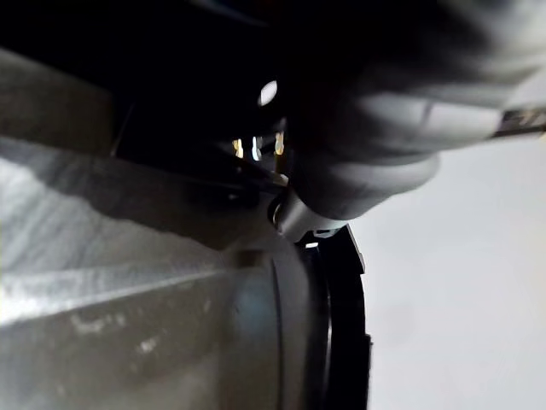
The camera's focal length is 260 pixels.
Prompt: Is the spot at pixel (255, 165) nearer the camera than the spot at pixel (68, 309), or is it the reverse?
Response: the spot at pixel (68, 309)

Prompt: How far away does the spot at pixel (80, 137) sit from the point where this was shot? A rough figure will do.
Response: 8 centimetres

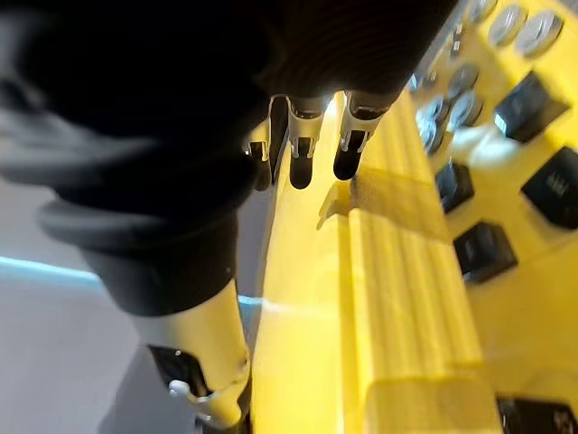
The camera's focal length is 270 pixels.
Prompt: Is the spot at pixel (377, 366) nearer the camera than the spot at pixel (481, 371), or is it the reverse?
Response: the spot at pixel (377, 366)

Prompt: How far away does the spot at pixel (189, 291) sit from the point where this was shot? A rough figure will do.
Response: 7 centimetres

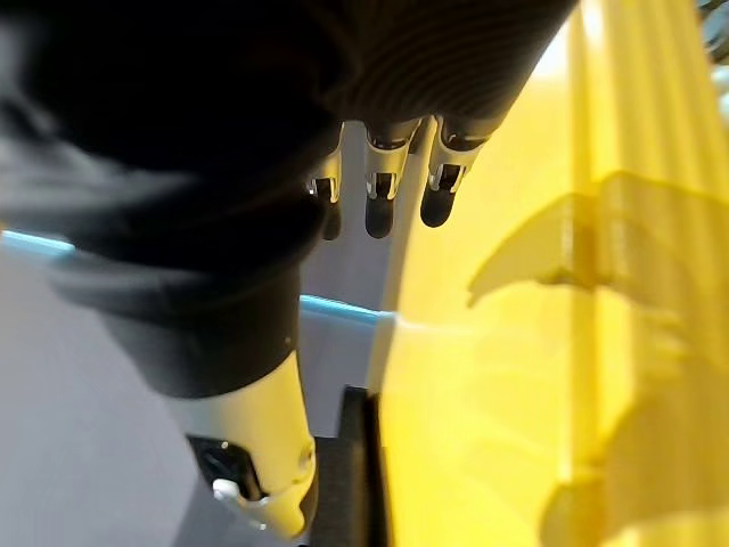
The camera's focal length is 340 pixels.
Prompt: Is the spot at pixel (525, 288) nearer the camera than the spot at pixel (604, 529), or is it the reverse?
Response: the spot at pixel (604, 529)

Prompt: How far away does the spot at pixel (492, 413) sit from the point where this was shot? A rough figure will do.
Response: 10 centimetres

